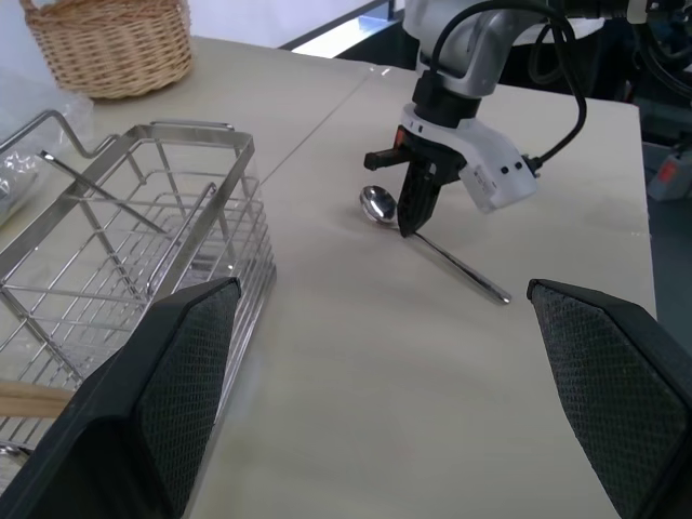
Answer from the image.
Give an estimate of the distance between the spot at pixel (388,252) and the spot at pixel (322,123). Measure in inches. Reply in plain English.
The segment joining the spot at pixel (388,252) and the spot at pixel (322,123) has a length of 9.6 in.

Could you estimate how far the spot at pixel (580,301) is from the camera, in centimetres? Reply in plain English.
The distance between the lens and the spot at pixel (580,301) is 8.1 cm.

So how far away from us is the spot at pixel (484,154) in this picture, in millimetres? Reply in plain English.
From where the picture was taken, the spot at pixel (484,154) is about 296 mm away.

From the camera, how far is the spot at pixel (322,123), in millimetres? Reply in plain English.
Looking through the camera, the spot at pixel (322,123) is about 541 mm away.

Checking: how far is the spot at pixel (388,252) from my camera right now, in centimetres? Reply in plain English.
The estimated depth of the spot at pixel (388,252) from the camera is 37.6 cm.

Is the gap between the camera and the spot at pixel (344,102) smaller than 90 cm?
Yes

